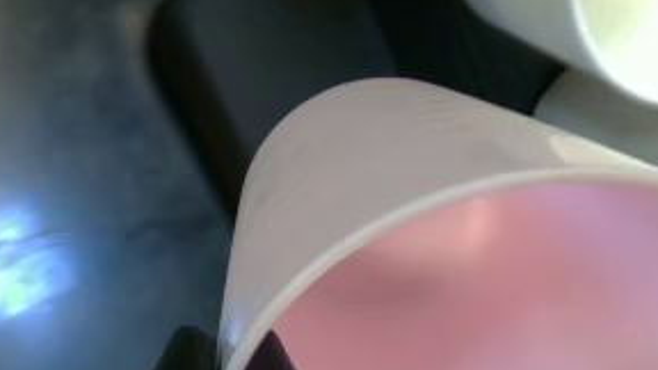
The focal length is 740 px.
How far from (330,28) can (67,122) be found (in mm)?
97

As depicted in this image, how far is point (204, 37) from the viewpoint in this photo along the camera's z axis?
247 millimetres

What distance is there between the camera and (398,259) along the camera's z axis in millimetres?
173

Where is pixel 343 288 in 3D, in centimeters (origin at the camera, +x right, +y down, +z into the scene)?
(0.3, 2.3, 17.0)

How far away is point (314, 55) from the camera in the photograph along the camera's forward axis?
0.263m

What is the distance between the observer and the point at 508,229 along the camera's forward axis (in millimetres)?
167

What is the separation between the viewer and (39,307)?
0.832ft

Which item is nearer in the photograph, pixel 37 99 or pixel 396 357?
pixel 396 357

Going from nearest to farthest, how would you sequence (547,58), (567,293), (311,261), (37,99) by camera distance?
1. (311,261)
2. (567,293)
3. (37,99)
4. (547,58)

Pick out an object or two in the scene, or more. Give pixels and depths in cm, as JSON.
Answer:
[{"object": "pink cup", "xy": [542, 352], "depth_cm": 15.7}]

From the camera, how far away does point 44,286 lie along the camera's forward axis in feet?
0.826

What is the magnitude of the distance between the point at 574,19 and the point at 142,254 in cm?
15.7

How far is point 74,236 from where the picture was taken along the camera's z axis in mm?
250

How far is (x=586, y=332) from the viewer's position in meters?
0.152

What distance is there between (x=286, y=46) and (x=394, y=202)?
0.175 meters

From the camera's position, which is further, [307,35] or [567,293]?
[307,35]

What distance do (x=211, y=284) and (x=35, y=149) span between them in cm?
8.3

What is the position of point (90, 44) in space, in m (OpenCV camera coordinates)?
(-0.077, -0.045, 0.229)
